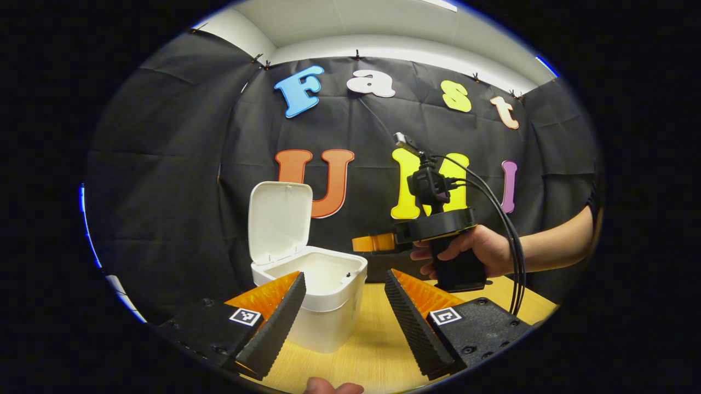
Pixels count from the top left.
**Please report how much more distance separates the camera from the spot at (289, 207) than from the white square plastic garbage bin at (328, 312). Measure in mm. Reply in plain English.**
By about 154 mm.

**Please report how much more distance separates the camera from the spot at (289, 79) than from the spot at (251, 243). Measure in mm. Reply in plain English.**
By about 369 mm.

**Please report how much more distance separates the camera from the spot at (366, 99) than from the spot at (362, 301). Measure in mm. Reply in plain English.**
By about 103 mm.

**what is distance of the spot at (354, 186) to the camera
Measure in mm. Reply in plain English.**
The spot at (354, 186) sits about 665 mm away.

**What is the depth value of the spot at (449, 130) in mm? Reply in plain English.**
Approximately 651 mm.

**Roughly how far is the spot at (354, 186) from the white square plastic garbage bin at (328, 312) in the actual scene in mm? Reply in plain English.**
513 mm or so.

